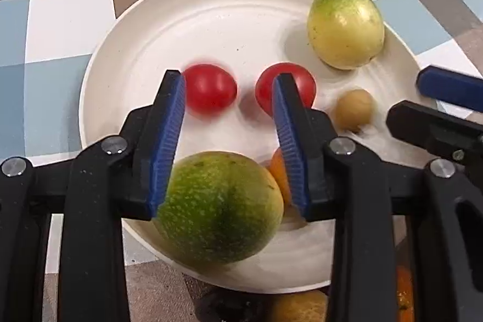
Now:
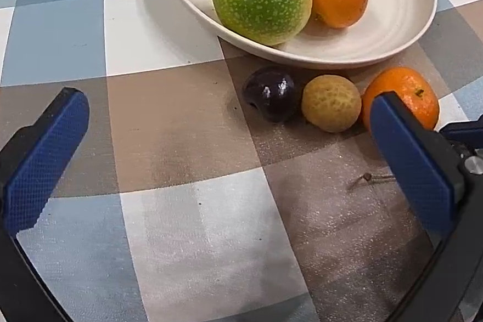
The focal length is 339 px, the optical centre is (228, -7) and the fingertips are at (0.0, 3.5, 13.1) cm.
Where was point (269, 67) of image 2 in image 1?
[229, 292]
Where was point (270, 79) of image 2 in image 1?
[228, 311]
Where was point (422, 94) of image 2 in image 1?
[405, 309]
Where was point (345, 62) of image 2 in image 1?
[321, 286]
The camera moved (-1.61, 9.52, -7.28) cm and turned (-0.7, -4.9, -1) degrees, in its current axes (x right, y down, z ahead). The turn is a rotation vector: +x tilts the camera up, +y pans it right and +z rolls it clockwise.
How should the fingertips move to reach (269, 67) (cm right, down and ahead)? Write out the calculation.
In image 1: (229, 292)
Lens distortion: too large to triangulate
Depth ≈ 18.3 cm
Right of the camera = (x - centre x) × depth / focal length = (269 - 228) × 18.3 / 339 = 2.2 cm
Down from the camera = (y - centre y) × depth / focal length = (67 - (-7)) × 18.3 / 339 = 4.0 cm
From the fingertips = (right, down, depth) - fingertips = (2.2, 4.0, 18.3) - (0.0, 3.5, 13.1) = (2.2, 0.5, 5.2) cm
Would closing now pinch that exact spot? no
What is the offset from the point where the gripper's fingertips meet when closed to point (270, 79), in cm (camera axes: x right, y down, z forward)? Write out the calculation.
In image 1: (228, 311)
Lens distortion: too large to triangulate
Depth ≈ 17.5 cm
Right of the camera ≈ 2.3 cm
Down from the camera ≈ 4.6 cm
From the fingertips = (right, down, depth) - fingertips = (2.3, 4.6, 17.5) - (0.0, 3.5, 13.1) = (2.3, 1.1, 4.4) cm
Would closing now pinch that exact spot? no
